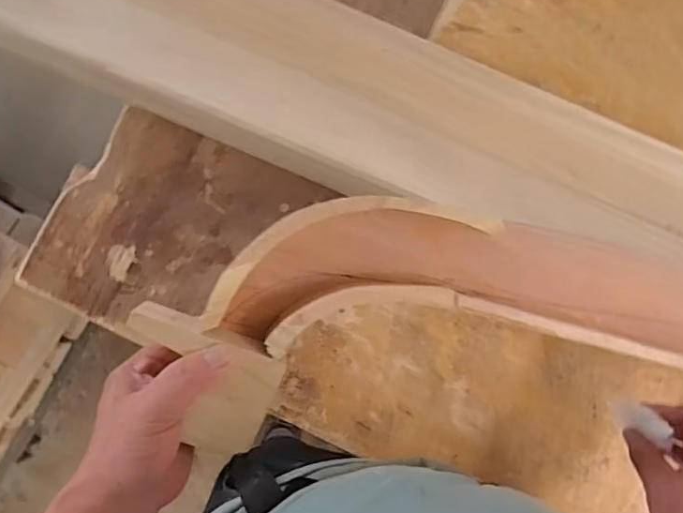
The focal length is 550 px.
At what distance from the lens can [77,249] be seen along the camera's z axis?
0.593m

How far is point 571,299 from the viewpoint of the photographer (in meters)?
0.451

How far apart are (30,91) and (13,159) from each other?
152mm

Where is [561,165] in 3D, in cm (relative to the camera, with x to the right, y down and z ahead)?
(22.3, -9.0, 56.0)

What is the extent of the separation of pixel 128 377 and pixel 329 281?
15.6 cm

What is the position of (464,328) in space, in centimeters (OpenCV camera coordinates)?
(13.2, 7.8, 58.6)

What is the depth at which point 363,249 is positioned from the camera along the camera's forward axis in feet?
1.384

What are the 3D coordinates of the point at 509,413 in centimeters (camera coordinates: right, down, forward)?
(17.9, 16.8, 57.6)

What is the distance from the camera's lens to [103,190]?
23.69 inches

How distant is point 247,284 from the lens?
1.339 ft

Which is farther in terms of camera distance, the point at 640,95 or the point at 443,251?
the point at 640,95

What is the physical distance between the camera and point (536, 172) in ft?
1.848

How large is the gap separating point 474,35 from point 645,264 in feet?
1.051

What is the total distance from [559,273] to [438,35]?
0.328 metres

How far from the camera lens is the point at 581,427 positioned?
0.574 metres

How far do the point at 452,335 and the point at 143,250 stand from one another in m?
0.339

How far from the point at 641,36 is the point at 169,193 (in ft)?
1.836

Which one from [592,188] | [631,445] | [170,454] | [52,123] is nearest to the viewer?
[170,454]

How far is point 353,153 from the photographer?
552 mm

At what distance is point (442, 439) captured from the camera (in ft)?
1.869

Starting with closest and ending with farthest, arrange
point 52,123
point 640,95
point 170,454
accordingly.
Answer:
point 170,454
point 640,95
point 52,123

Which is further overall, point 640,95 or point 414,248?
point 640,95
